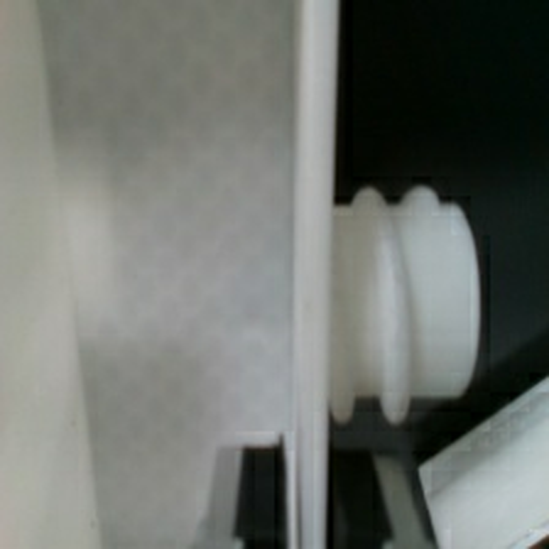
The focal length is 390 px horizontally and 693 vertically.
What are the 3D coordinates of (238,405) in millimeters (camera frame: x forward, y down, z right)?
(116, 23, -12)

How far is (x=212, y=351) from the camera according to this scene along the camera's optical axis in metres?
0.113

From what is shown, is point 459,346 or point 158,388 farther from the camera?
point 158,388

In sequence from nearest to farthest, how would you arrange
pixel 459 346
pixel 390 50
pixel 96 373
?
pixel 459 346
pixel 390 50
pixel 96 373

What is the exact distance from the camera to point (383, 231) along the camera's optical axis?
66 mm

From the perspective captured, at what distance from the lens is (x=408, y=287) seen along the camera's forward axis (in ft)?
0.206

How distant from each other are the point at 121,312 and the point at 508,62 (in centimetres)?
10.7

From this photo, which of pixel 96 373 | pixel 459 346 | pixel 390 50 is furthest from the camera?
pixel 96 373

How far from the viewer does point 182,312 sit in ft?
0.362

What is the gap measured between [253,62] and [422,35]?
0.134ft

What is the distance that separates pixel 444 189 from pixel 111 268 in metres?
0.090

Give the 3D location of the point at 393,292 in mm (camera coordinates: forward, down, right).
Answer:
(62, 2, 18)

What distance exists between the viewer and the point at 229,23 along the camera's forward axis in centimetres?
9.7

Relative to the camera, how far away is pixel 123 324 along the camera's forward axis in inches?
4.37

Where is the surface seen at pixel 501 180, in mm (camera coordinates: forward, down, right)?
(98, -13, 56)

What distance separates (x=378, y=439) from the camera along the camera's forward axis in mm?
116

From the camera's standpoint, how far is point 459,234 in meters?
0.065

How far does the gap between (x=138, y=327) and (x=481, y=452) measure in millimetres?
96

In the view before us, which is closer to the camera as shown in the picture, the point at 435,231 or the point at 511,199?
the point at 435,231

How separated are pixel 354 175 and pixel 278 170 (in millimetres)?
20

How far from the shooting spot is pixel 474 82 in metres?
0.093
